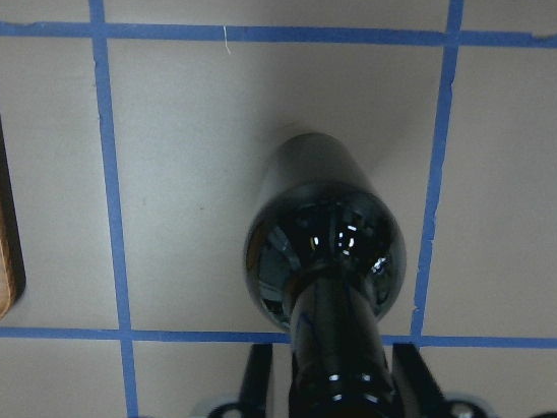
Prompt: Pixel (x=485, y=221) to pixel (x=93, y=182), how far?
1) 21 cm
2) 15 cm
3) 30 cm
4) 42 cm
Response: 3

Prompt: ok so pixel (x=173, y=302) and pixel (x=288, y=218), which one is further away from the camera in this shot
1) pixel (x=173, y=302)
2) pixel (x=288, y=218)
Response: 1

Prompt: How far is pixel (x=132, y=239) located from pixel (x=490, y=2)?
1) 31 cm
2) 15 cm
Response: 1

Prompt: Tell me the distance from the viewpoint to pixel (x=485, y=221).
1) 19 cm
2) 35 cm
Response: 2

Prompt: Can you tell how far pixel (x=510, y=273) is from the camera?
1) 78 cm
2) 37 cm
Response: 2

Prompt: What is the distance between the camera and pixel (x=490, y=2)?
1) 31 cm
2) 133 cm
3) 64 cm
Response: 1

Prompt: Find the distance between pixel (x=132, y=239) and the camera.
1) 77 cm
2) 37 cm
3) 326 cm
4) 158 cm
Response: 2

